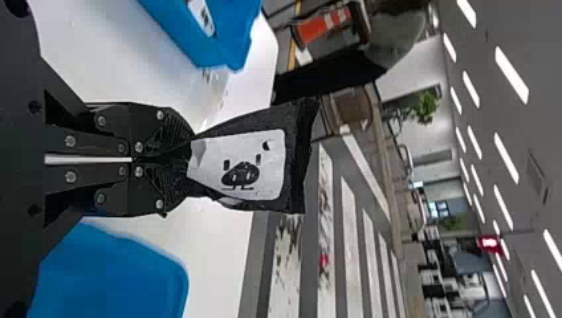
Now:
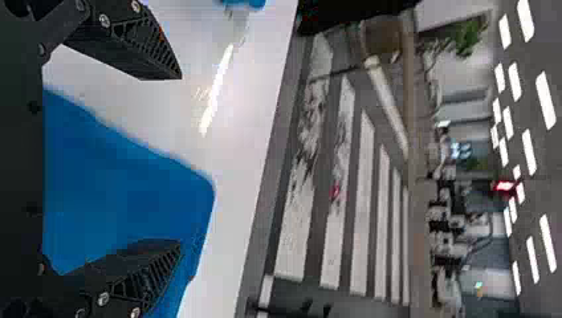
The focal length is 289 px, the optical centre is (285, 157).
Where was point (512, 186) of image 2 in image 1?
[495, 242]
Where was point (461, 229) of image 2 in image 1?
[456, 293]
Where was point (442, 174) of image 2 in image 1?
[426, 235]
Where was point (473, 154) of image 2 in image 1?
[451, 212]
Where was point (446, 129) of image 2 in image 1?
[421, 189]
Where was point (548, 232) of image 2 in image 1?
[541, 289]
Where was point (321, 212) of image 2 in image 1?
[310, 287]
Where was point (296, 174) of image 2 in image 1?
[280, 246]
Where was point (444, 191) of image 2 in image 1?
[431, 253]
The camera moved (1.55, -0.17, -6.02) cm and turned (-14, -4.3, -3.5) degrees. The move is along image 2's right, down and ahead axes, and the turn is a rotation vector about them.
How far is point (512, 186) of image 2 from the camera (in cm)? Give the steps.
In image 1: (495, 242)
Lens distortion: small
With the camera's turn undone = (495, 242) rotated by (14, 4.3, 3.5) degrees = (515, 185)
Shift in x = 515 - 512 = 3 px, too small to triangulate
Depth by eye ≈ 518.3 cm
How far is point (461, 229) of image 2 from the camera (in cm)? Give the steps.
In image 1: (456, 293)
Lens distortion: small
With the camera's turn undone = (456, 293) rotated by (14, 4.3, 3.5) degrees = (464, 228)
Shift in x = 464 - 461 = 3 px, too small to triangulate
Depth by eye ≈ 565.5 cm
